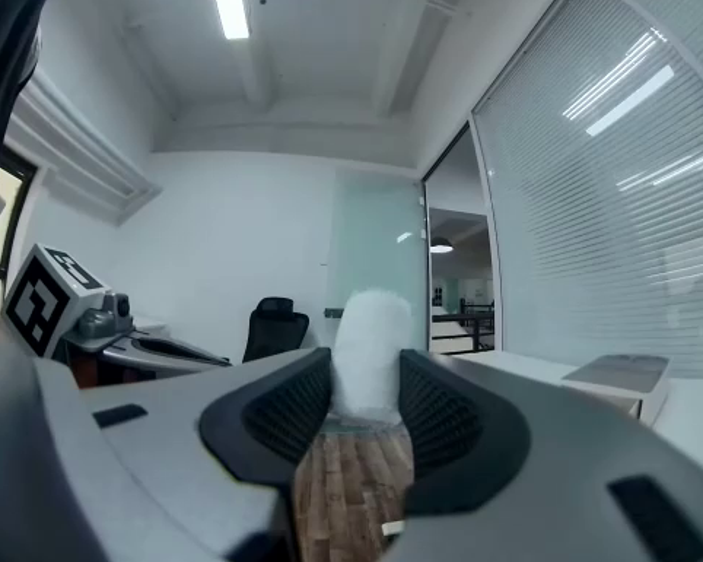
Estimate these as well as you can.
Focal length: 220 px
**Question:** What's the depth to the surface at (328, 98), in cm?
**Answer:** 191.3 cm

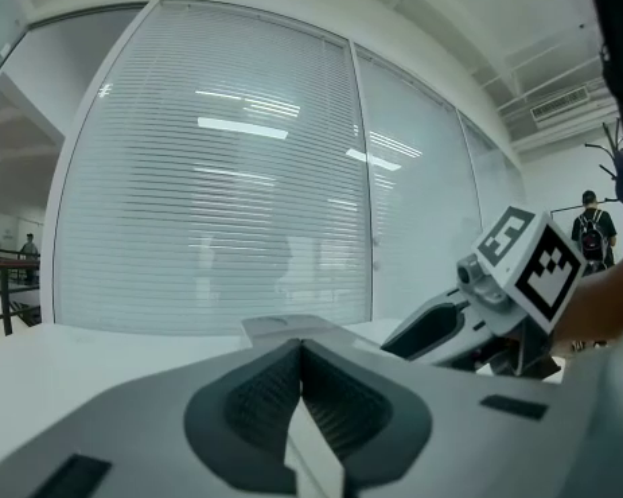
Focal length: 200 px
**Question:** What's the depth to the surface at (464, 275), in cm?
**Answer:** 17.9 cm

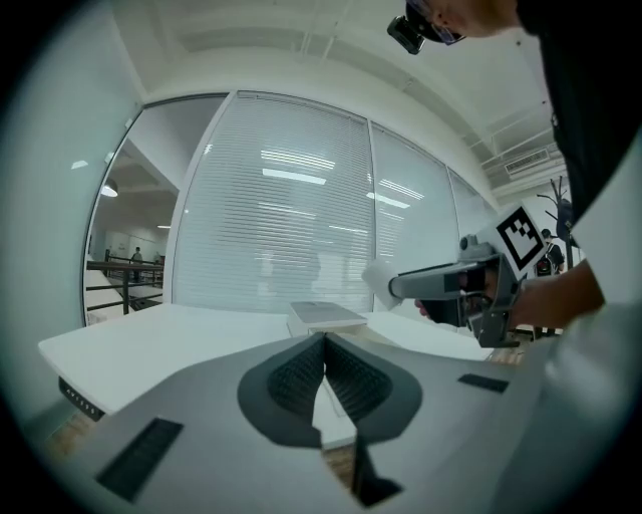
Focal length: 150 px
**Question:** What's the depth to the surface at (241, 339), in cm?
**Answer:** 34.6 cm

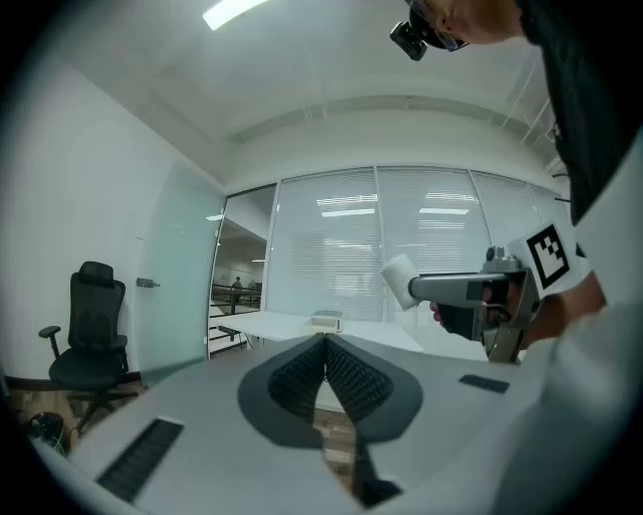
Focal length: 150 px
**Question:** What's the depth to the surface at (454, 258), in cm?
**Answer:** 97.5 cm

